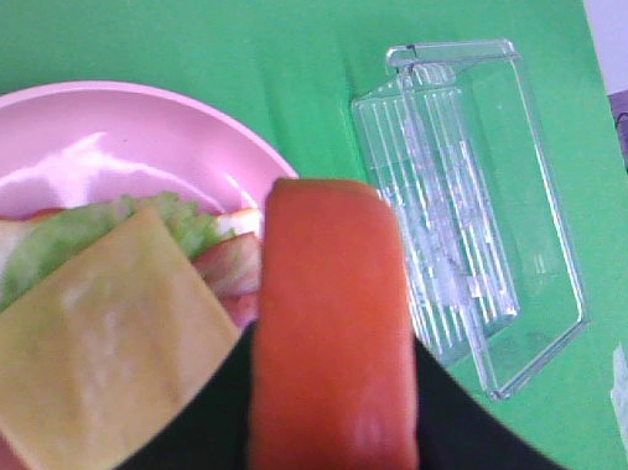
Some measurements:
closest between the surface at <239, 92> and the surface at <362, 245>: The surface at <362, 245>.
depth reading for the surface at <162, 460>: 7.4 cm.
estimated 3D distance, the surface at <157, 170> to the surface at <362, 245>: 19.7 cm.
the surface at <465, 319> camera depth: 33.3 cm.
